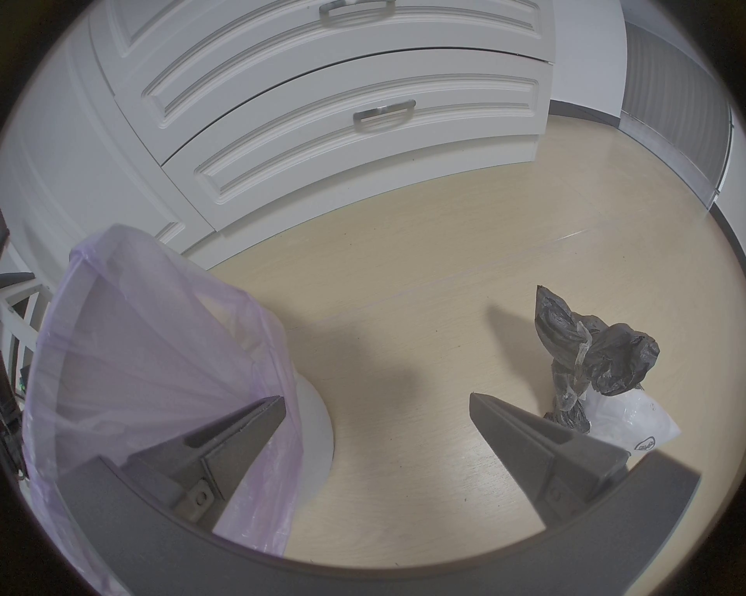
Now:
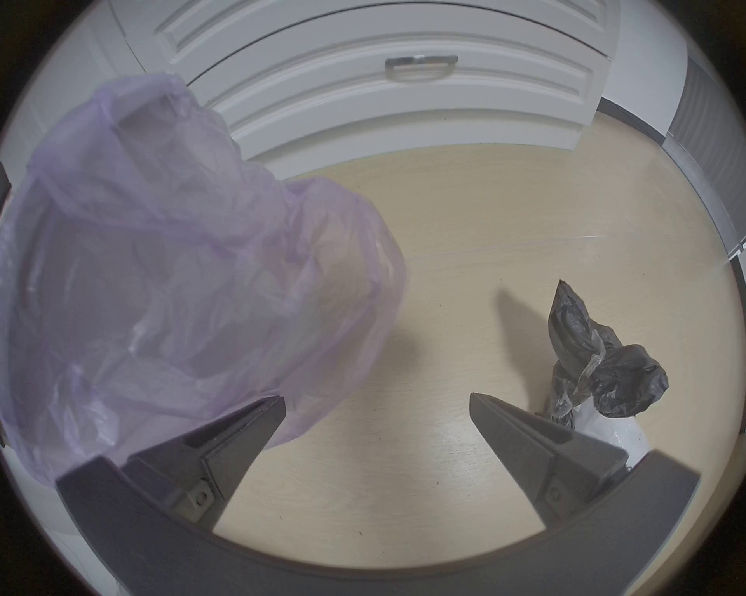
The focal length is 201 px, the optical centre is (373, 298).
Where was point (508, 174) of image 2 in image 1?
[478, 199]
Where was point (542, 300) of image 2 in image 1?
[529, 307]
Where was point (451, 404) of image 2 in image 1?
[463, 421]
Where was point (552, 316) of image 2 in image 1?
[537, 318]
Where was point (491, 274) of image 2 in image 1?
[478, 293]
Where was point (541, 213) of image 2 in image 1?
[513, 227]
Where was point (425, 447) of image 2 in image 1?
[446, 467]
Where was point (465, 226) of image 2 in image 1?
[446, 254]
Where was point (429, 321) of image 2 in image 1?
[428, 347]
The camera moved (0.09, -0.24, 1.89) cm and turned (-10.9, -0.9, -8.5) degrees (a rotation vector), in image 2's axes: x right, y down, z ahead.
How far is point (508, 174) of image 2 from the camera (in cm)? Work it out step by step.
Same point in image 1: (478, 199)
Lens distortion: too large to triangulate
Depth ≈ 27.9 cm
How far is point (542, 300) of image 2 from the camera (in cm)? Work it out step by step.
Same point in image 1: (529, 307)
Lens distortion: too large to triangulate
Depth ≈ 19.8 cm
